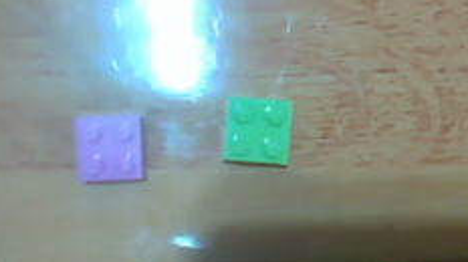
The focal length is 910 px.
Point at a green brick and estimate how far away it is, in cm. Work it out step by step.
Pixel: (259, 117)
Edges: (227, 128), (289, 133)
Apparent size = √((289 − 227)² + (133 − 128)²) = 62 px
True size ≈ 1.6 cm
Depth = focal length × true size ÷ apparent size = 910 × 1.6 ÷ 62 = 23.5 cm
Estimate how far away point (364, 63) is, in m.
0.24
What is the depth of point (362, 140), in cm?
23.7
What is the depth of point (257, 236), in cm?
23.6
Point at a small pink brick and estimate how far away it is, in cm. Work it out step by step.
Pixel: (111, 140)
Edges: (110, 115), (110, 182)
Apparent size = 182 − 115 = 67 px
True size ≈ 1.6 cm
Depth = focal length × true size ÷ apparent size = 910 × 1.6 ÷ 67 = 21.7 cm
